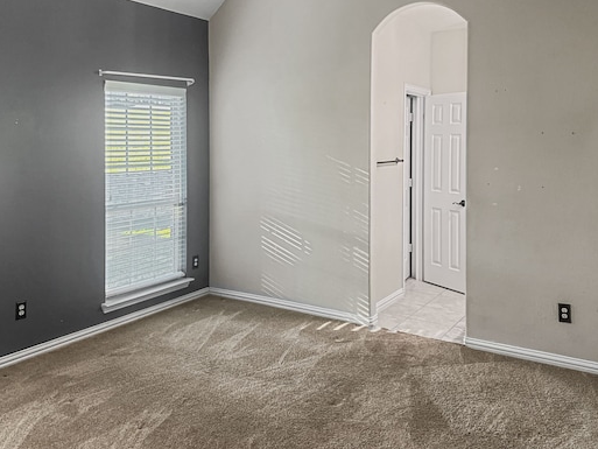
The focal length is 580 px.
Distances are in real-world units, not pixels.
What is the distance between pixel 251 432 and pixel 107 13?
3150mm

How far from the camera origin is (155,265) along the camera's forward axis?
4908 mm

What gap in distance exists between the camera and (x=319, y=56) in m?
4.54

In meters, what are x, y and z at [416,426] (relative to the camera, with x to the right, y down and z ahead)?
(0.60, 1.02, 2.99)

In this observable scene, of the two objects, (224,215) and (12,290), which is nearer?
(12,290)

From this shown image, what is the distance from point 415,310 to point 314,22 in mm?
2528

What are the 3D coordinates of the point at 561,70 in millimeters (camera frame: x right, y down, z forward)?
(1629, -955, 3551)

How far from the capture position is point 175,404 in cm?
325

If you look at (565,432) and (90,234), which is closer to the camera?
(565,432)

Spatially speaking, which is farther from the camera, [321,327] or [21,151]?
[321,327]

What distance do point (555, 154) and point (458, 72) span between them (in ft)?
7.26

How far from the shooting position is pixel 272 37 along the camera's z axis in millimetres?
4792

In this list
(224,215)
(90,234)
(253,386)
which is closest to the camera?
(253,386)

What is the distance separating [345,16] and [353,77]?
0.46 meters

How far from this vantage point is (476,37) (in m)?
3.81

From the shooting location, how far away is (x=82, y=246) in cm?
428

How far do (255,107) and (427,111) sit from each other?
5.95 feet

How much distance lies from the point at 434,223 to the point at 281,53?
7.62 feet

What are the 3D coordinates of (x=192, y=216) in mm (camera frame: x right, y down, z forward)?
(-943, -74, 5216)

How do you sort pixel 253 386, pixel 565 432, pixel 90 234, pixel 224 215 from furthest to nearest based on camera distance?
pixel 224 215
pixel 90 234
pixel 253 386
pixel 565 432

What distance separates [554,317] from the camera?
3.74 meters

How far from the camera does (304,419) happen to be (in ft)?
10.1

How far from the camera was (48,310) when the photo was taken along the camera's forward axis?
4086mm
